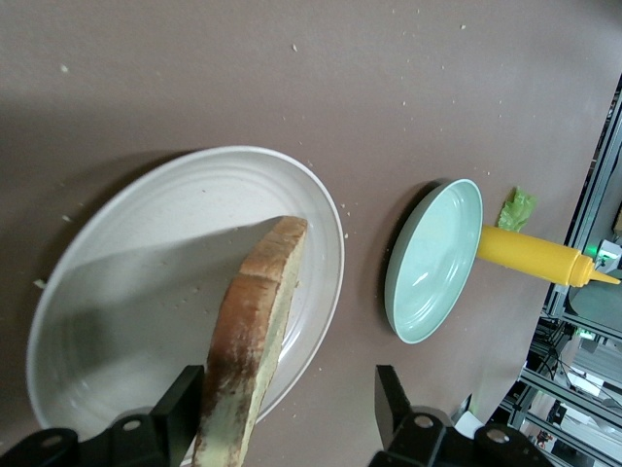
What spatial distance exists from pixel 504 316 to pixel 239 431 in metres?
0.912

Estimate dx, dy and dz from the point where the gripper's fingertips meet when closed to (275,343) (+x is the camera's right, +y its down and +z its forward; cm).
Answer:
(-1.2, 0.0, 5.6)

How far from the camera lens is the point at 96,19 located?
0.521 ft

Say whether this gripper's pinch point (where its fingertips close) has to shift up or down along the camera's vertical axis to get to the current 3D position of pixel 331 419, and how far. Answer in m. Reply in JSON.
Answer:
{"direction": "down", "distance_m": 0.139}

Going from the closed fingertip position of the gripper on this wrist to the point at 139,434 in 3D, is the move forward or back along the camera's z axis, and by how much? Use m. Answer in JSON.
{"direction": "back", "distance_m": 0.059}

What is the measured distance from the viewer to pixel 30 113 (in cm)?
15.2

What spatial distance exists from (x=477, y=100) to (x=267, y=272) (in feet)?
1.299

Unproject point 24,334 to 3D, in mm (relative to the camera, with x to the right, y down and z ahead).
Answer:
(-135, 45, 174)

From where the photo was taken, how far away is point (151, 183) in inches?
7.00

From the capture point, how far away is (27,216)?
0.162 m

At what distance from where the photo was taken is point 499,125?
515 mm

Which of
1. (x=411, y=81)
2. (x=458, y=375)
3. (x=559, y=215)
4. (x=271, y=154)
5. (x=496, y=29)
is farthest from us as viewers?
(x=559, y=215)

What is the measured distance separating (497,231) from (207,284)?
43.3 cm

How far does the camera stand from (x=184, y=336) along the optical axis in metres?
0.228

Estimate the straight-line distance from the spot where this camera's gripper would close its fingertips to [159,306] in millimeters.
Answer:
92

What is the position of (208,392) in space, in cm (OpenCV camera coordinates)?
(-4.0, 5.8, 14.2)

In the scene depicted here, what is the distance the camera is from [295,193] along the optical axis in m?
0.258

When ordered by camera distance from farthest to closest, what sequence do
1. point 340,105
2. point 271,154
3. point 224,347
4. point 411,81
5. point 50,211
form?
point 411,81, point 340,105, point 271,154, point 50,211, point 224,347

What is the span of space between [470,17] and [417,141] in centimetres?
14.0

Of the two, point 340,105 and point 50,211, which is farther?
point 340,105

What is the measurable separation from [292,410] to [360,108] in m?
0.276

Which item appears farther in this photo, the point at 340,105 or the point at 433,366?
the point at 433,366

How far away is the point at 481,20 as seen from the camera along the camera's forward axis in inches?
15.58

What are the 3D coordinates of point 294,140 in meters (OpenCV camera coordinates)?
(-0.013, -0.067, 0.259)

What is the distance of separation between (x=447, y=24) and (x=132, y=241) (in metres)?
0.339

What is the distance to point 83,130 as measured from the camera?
0.167 metres

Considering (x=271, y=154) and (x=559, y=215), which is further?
(x=559, y=215)
